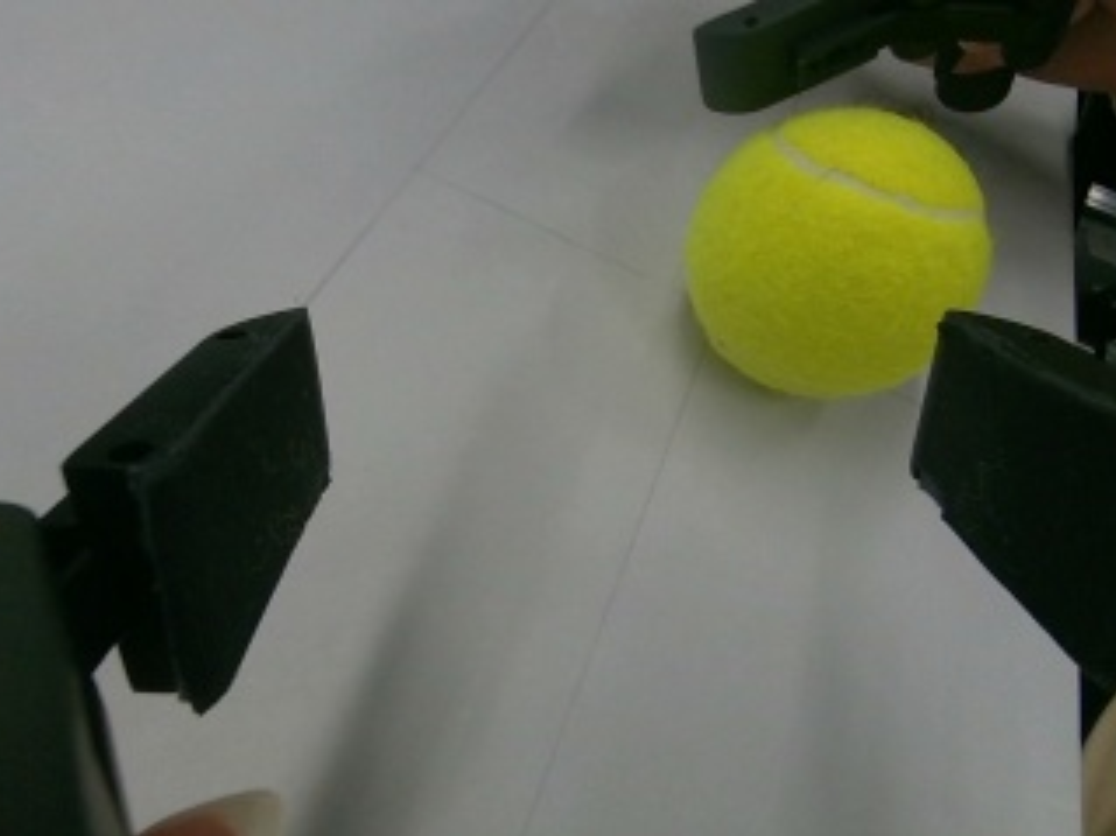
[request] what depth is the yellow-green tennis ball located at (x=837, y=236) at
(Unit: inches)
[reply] 5.9
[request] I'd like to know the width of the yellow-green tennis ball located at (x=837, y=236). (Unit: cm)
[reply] 6.1
